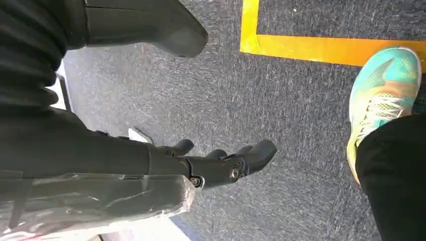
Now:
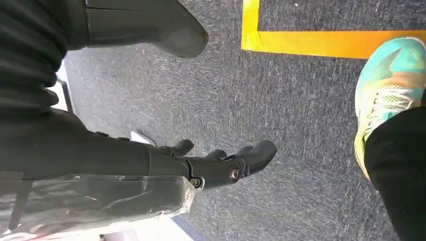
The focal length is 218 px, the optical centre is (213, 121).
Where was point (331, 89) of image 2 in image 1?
[326, 94]
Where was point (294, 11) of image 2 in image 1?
[293, 16]
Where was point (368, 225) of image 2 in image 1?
[359, 227]
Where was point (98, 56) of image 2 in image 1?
[96, 52]
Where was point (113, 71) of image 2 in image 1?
[112, 68]
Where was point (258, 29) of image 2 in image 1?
[257, 32]
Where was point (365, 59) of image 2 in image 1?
[360, 67]
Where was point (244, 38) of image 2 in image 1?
[243, 40]
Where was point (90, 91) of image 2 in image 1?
[88, 87]
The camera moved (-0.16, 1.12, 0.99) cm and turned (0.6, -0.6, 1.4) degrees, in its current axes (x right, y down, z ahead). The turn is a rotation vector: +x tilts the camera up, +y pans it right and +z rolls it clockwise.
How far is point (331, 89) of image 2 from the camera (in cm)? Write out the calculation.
Same point in image 1: (326, 94)
Lens distortion: small
Without the rotation = (326, 94) rotated by (-0.6, 0.6, -1.4) degrees = (328, 93)
Shift in y = 93 − 89 = 4 px, too small to triangulate
Estimated depth ≈ 58.3 cm
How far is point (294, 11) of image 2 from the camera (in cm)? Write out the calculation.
Same point in image 1: (293, 16)
Lens distortion: small
Without the rotation = (293, 16) rotated by (-0.6, 0.6, -1.4) degrees = (293, 16)
Shift in y = 16 − 11 = 5 px, too small to triangulate
Estimated depth ≈ 59.9 cm
